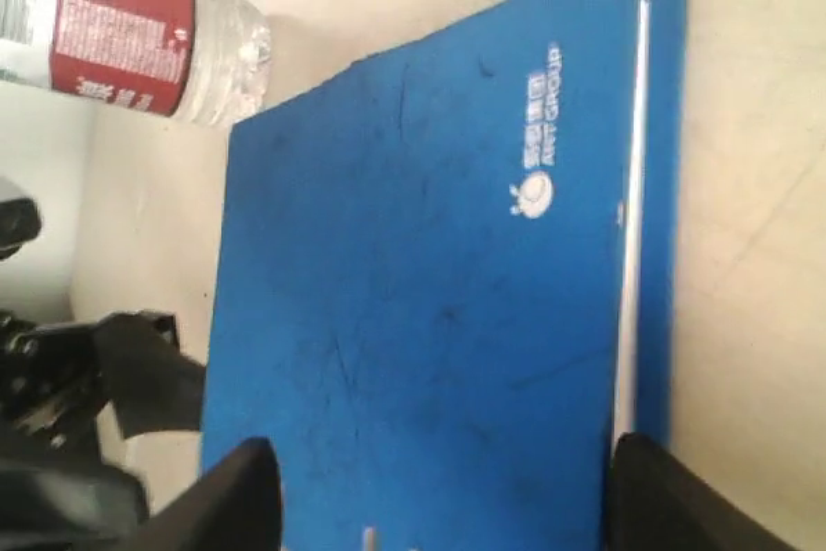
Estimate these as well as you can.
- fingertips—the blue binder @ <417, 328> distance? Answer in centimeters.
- 3.8 cm.
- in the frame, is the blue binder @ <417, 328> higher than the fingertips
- Yes.
